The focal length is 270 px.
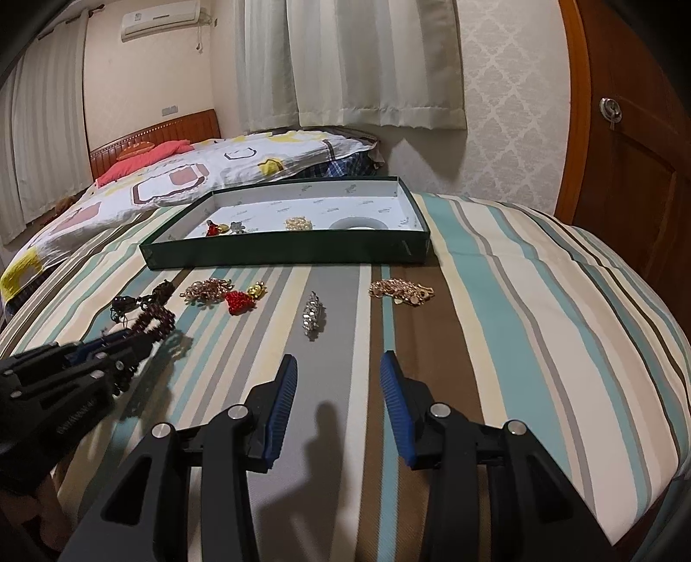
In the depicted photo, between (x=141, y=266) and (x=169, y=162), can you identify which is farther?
(x=169, y=162)

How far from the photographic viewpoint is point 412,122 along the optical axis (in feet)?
2.322

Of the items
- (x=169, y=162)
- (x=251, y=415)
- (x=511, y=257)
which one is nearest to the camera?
(x=251, y=415)

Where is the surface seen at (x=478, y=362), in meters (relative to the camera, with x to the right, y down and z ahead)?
(0.093, 0.043, 0.152)

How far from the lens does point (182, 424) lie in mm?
125

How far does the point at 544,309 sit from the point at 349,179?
1.095ft

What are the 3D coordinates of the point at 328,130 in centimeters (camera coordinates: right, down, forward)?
(-4.0, -76.5, 104.8)

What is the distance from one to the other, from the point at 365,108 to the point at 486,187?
524 mm

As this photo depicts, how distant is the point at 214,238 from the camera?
0.241m

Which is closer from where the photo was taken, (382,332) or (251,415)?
(251,415)

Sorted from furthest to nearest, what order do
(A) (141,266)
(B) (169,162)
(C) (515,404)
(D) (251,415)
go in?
(B) (169,162), (A) (141,266), (C) (515,404), (D) (251,415)

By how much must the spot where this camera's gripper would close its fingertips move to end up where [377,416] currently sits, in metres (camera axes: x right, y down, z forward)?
(0.021, 0.028, 0.002)

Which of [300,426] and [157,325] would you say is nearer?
[300,426]

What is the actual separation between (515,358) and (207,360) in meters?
0.215

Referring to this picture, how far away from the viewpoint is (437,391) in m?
0.139

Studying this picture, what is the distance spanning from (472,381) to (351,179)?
352mm

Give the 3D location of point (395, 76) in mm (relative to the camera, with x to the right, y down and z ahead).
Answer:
(201, -750, 655)

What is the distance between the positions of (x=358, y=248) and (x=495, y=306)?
0.435 ft

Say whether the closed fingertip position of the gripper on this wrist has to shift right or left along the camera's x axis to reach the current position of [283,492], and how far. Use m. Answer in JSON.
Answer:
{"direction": "left", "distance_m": 0.027}

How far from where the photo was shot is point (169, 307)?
213 mm

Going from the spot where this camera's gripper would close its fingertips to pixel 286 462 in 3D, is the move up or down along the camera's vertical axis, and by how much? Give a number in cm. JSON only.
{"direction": "down", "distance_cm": 4.6}

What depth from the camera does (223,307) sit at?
21.0cm

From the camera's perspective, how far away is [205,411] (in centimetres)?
13.3

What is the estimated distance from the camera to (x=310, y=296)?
205 millimetres

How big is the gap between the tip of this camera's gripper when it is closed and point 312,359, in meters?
0.040

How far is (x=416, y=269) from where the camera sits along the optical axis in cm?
23.9

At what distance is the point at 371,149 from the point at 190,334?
98.6cm
